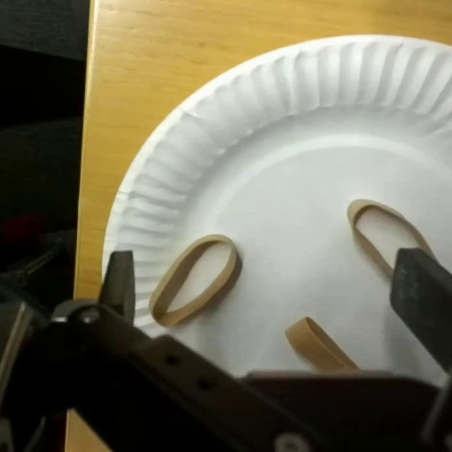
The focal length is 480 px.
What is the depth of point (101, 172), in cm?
24.1
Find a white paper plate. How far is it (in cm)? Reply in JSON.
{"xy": [391, 120], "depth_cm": 21.1}
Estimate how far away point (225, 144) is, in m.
0.219
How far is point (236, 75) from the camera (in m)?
0.207
